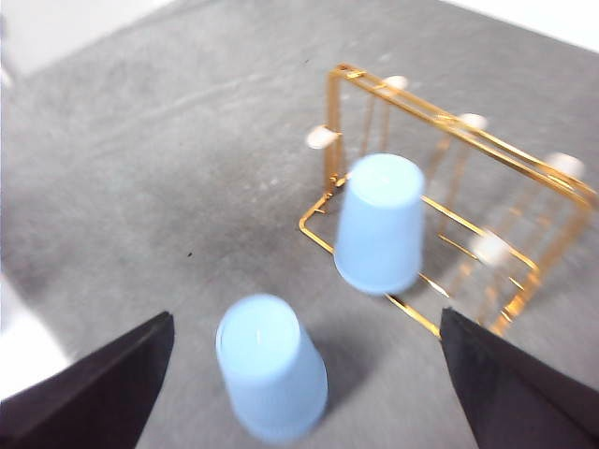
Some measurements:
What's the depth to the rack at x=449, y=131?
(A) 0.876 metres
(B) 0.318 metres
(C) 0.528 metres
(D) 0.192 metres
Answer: B
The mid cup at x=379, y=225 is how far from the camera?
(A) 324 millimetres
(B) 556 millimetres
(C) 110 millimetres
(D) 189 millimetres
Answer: A
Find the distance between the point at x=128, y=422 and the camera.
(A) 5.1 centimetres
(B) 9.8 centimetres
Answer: B
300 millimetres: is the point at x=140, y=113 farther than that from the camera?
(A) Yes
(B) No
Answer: A
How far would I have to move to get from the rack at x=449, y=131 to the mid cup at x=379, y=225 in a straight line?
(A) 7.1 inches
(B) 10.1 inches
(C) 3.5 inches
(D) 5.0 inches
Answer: C
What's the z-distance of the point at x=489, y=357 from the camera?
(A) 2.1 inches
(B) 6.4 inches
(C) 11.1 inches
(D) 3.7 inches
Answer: D
